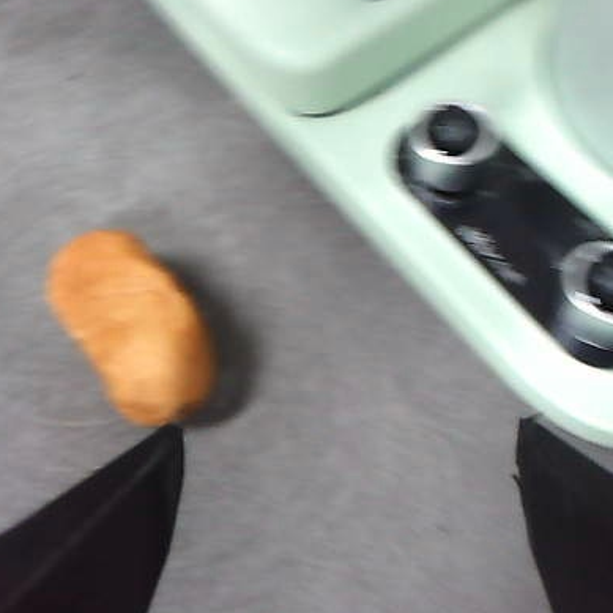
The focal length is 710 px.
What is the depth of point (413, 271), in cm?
29.2
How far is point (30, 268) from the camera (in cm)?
35.4
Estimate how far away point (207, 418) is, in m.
0.314
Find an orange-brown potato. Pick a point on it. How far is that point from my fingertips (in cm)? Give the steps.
Where the fingertips would meet: pixel (353, 445), depth ≈ 12.3 cm
Orange-brown potato: pixel (120, 304), depth ≈ 29.2 cm
Forward = object depth − fingertip depth = 29.2 − 12.3 = 16.9 cm
Right of the fingertips ≈ -9.4 cm
Down from the fingertips ≈ -1.7 cm
Distance = √(forward² + right² + down²) = √(16.9² + (-9.4)² + (-1.7)²) = 19.4 cm
